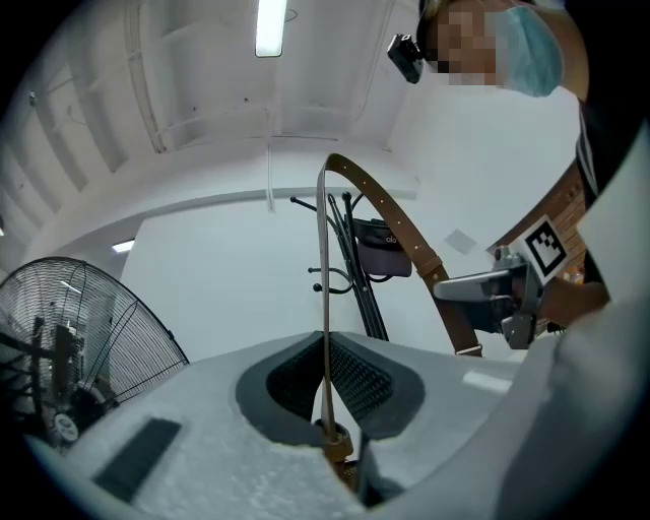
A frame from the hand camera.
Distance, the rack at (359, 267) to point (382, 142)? 215.1 cm
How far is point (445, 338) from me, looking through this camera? 64.0 cm
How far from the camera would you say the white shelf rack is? I'd need a view that shows the white shelf rack, and this one doesn't.
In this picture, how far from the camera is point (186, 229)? 76.1 cm
